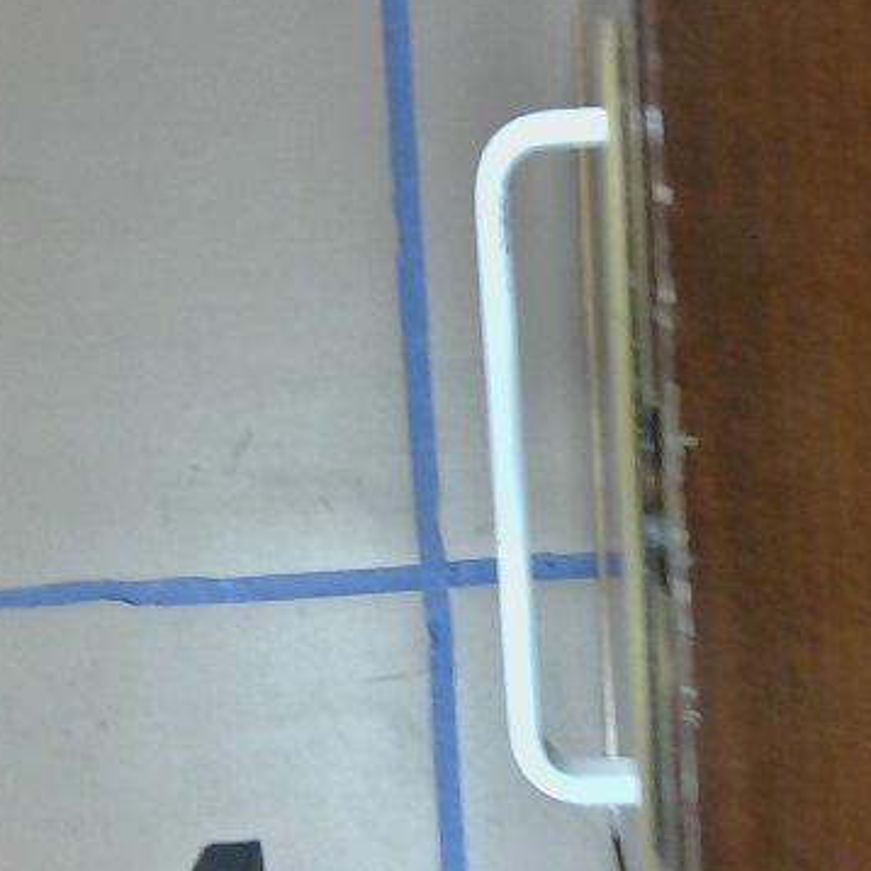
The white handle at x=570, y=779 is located 12.4 centimetres from the end effector's fingertips.
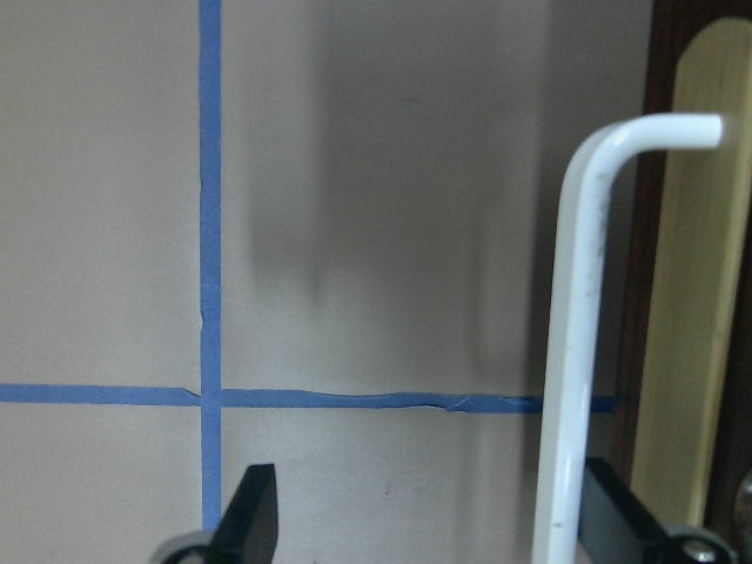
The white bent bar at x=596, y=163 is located 10.1 centimetres from the end effector's fingertips.
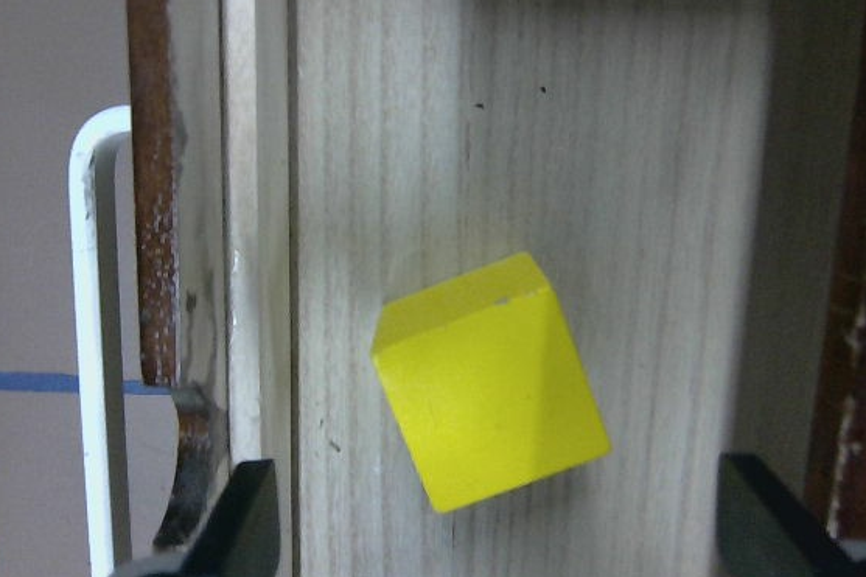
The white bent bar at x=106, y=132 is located 13.3 centimetres from the end effector's fingertips.
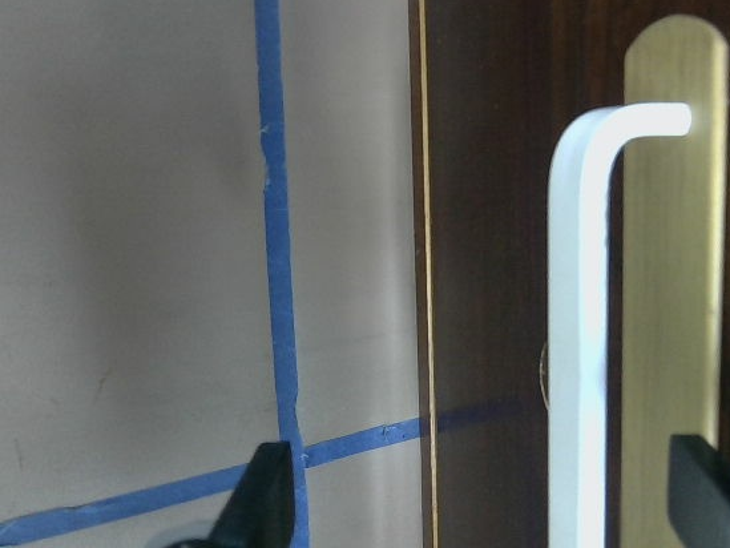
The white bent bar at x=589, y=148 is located 8.3 centimetres from the end effector's fingertips.
